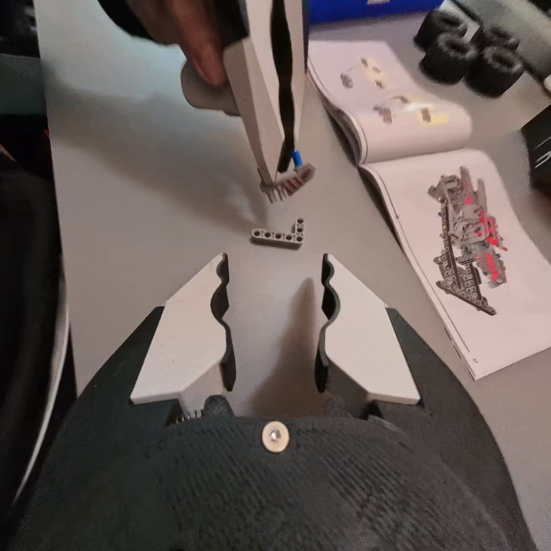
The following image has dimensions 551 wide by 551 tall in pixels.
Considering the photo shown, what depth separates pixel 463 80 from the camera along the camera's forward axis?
29.5 centimetres

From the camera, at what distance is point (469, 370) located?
0.160 metres

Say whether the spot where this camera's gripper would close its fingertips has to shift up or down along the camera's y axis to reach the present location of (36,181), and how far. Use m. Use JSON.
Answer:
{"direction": "up", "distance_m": 0.065}

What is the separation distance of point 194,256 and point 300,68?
13.5 cm

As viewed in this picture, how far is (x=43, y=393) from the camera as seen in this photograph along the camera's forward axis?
167 millimetres

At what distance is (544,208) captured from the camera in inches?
8.97

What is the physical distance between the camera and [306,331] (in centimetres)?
15.7

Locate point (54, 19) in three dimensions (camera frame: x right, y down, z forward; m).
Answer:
(-0.230, -0.267, 0.241)

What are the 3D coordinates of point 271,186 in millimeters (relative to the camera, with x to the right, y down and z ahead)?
(-3, -57, 149)

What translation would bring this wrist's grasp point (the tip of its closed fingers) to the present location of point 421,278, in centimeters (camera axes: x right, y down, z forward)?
(11.5, 1.7, 3.0)

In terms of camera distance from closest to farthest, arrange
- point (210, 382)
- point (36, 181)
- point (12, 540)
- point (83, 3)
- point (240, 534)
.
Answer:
point (240, 534) < point (210, 382) < point (12, 540) < point (36, 181) < point (83, 3)

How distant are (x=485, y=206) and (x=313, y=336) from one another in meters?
0.205

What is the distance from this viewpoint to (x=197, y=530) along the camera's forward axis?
0.125 feet

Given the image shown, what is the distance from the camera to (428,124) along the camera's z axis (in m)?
0.222

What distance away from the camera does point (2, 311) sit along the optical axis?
0.152m

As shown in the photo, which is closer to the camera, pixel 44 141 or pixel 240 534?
pixel 240 534

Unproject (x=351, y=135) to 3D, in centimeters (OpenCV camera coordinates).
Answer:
(7.2, -13.3, 21.9)

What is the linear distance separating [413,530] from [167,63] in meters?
0.356

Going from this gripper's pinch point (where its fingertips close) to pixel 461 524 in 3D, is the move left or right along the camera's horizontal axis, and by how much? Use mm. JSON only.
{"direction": "right", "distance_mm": 31}

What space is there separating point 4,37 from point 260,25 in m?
0.338

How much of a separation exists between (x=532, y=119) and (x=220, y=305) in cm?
40.0

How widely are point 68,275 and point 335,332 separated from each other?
17.4cm

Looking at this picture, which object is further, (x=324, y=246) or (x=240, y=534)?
(x=324, y=246)

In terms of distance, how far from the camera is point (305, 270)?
0.570ft

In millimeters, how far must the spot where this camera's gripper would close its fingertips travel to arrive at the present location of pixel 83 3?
374

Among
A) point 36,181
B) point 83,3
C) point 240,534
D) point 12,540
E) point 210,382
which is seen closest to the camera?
point 240,534
